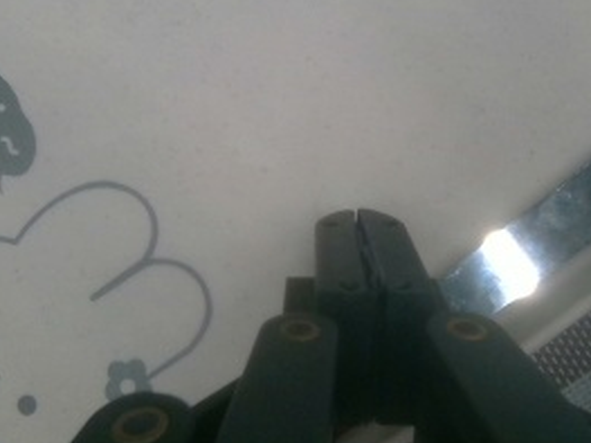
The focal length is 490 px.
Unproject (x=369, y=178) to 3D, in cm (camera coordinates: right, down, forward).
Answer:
(1.8, -1.0, 11.8)

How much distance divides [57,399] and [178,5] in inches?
3.94

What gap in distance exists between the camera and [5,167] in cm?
12.2

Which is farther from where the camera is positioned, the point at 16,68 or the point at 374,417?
the point at 16,68

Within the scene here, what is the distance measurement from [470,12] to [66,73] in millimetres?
102

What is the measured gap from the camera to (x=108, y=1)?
0.405ft

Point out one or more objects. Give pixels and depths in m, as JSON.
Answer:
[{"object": "grey cartoon bunny drawing", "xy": [5, 318], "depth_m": 0.119}]

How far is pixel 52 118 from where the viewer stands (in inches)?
4.80

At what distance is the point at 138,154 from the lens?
4.75 inches

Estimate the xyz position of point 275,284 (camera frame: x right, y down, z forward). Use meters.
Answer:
(-0.005, 0.015, 0.117)

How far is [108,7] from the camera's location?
0.123 m

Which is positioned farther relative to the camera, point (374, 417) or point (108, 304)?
point (108, 304)

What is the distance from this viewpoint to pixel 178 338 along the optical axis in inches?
4.62

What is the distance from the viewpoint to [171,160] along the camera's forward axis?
120 millimetres

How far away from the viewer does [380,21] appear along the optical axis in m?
0.121

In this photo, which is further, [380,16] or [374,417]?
[380,16]

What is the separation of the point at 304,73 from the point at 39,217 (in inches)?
2.90

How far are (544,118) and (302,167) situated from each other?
6.1 centimetres
